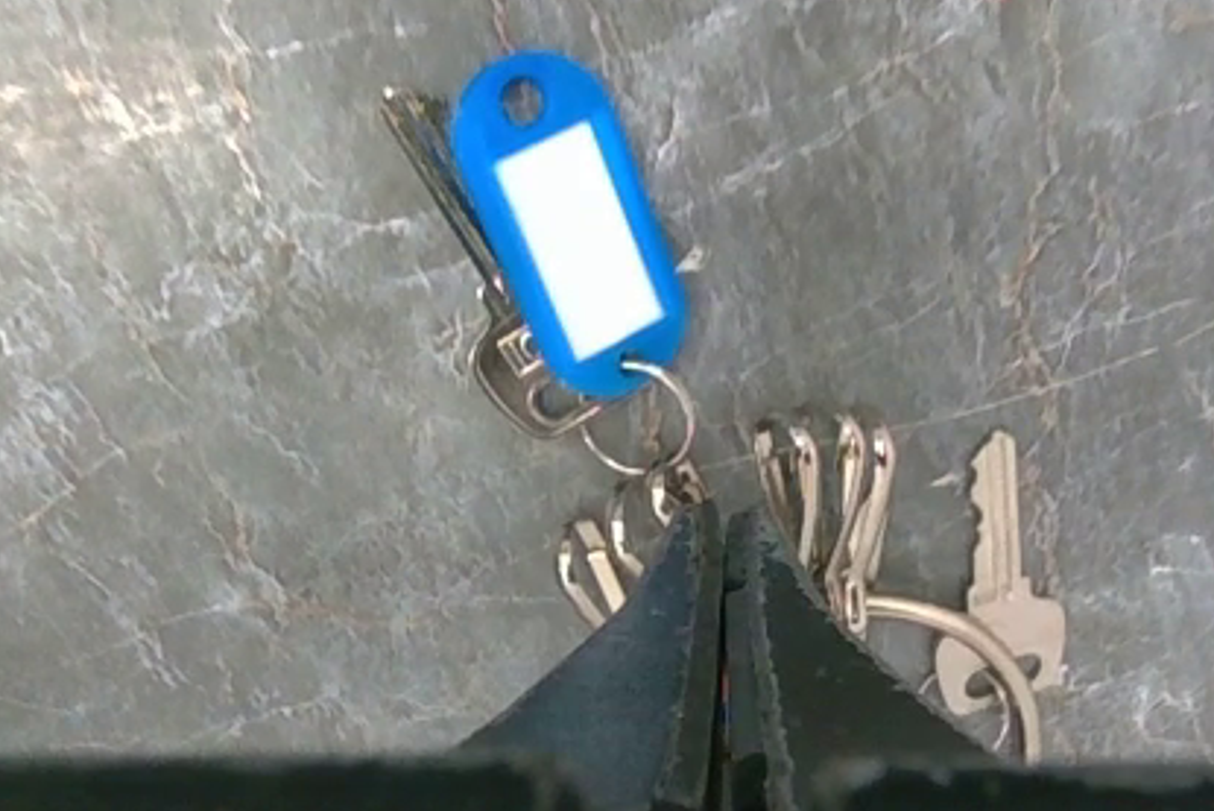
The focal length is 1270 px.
> So if the loose-looking silver key at (539, 405) were to go to where the blue-tagged key at (548, 174) is, what's that move in the camera's left/right, up/down and forward/back?
Right by 0.4 centimeters / up by 3.0 centimeters / back by 1.7 centimeters.
> Is the blue-tagged key at (548, 174) wider than 1 centimeter across? (Y/N)
Y.
